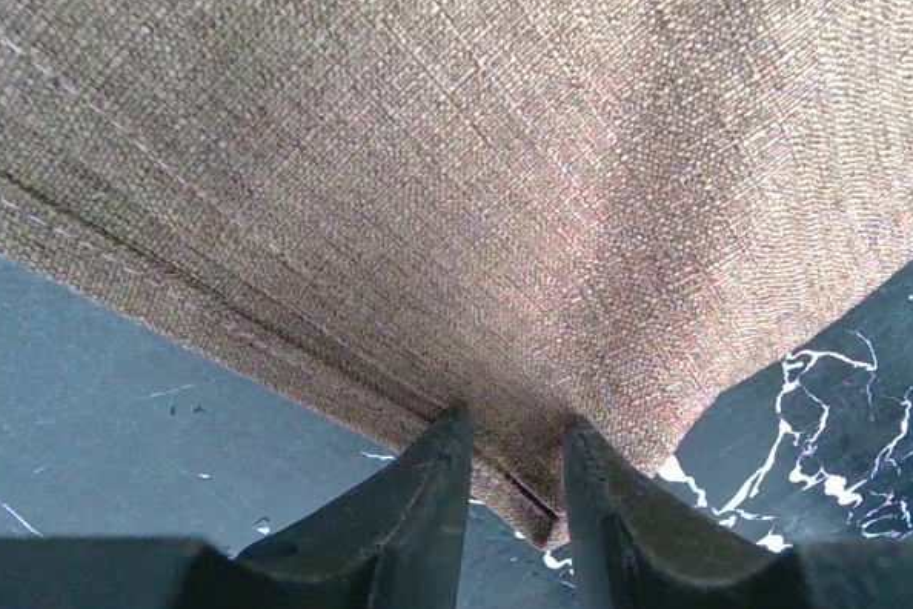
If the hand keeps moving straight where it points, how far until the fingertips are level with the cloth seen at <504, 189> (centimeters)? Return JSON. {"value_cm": 1.2}
